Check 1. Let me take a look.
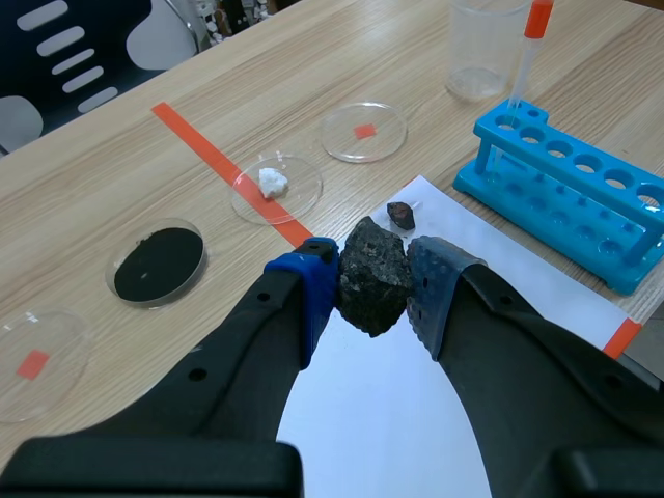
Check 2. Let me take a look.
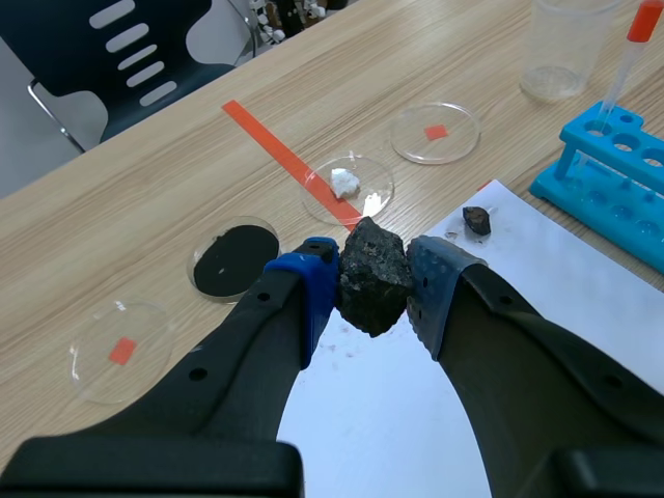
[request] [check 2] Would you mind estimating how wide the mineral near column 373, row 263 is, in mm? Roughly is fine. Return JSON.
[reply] {"value_mm": 27}
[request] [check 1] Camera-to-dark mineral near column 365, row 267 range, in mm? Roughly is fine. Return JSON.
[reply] {"value_mm": 115}
